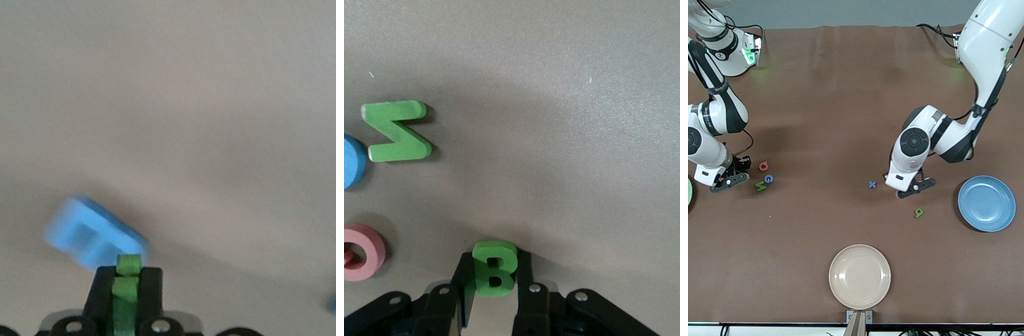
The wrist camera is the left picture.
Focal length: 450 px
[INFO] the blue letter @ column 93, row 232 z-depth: 7.3 in
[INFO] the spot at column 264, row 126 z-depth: 6.9 in
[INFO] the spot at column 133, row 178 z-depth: 7.2 in
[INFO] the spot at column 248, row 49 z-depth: 6.6 in
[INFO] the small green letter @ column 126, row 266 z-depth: 6.1 in
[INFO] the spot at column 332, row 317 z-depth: 7.7 in
